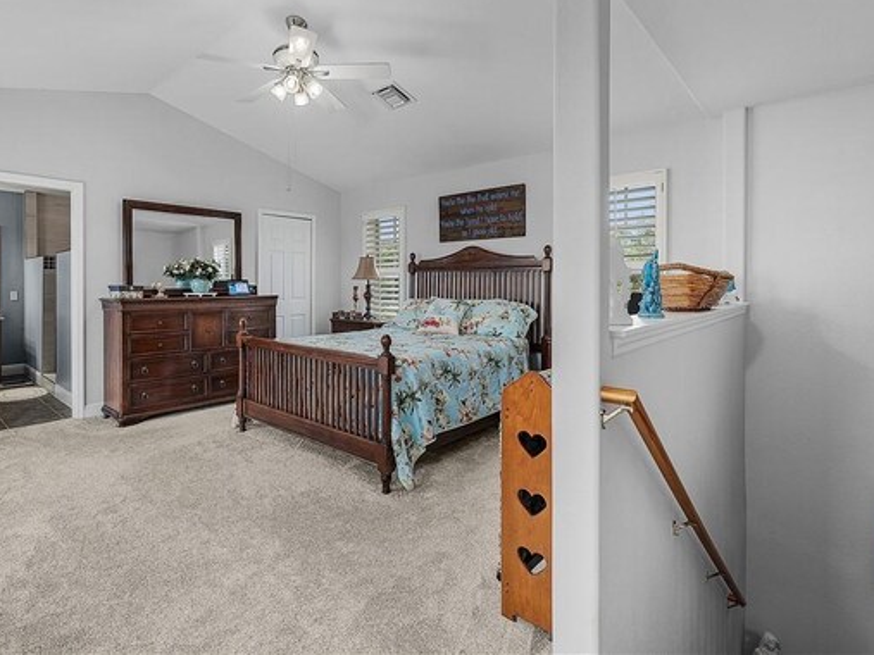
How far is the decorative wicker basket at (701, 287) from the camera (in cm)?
232.4
